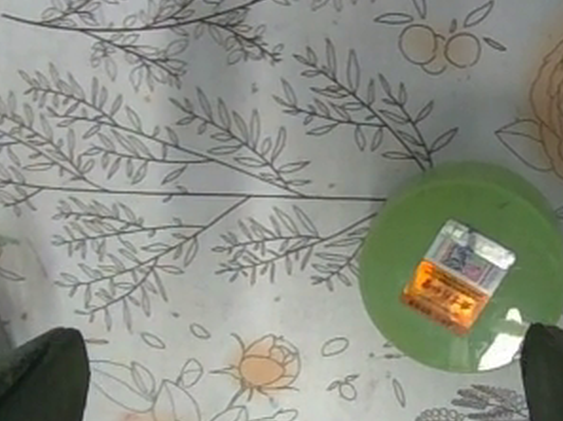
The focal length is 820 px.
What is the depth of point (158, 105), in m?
0.218
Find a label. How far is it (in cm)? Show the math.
Pixel: (463, 264)
Edges: (430, 320), (482, 236)
Apparent span = sqrt((482 - 430)^2 + (320 - 236)^2) = 99 px
Real span ≈ 2.4 cm
Depth = focal length * real span / apparent span = 820 * 2.4 / 99 = 19.9 cm
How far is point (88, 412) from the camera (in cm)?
25.6
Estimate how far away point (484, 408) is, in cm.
22.3
